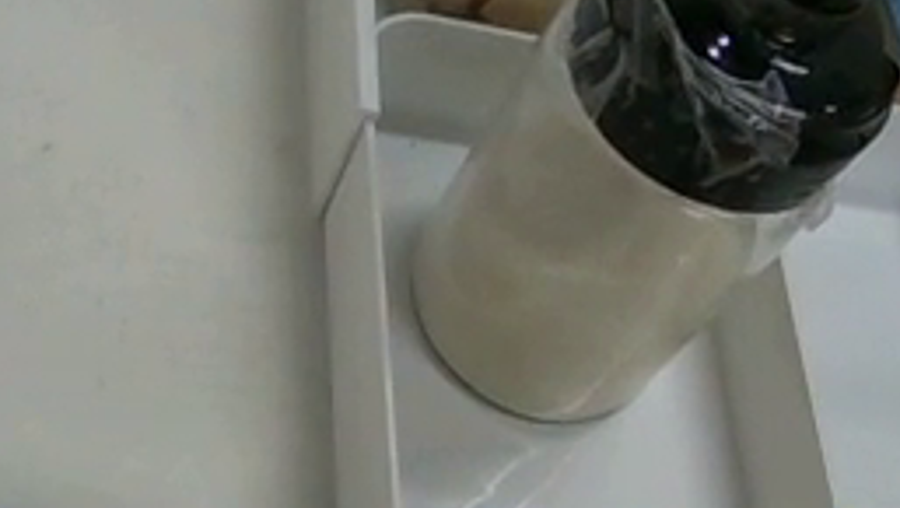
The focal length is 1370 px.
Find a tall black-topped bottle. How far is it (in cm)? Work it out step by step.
Location: (719, 71)
Endpoints: (568, 3), (806, 204)
Apparent size = √((806 − 568)² + (204 − 3)²) = 312 px
Actual size ≈ 5.5 cm
Distance = focal length × actual size / apparent size = 1370 × 5.5 / 312 = 24.2 cm
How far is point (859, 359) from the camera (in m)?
0.36
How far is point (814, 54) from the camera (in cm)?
22.8
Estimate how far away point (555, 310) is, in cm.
27.8
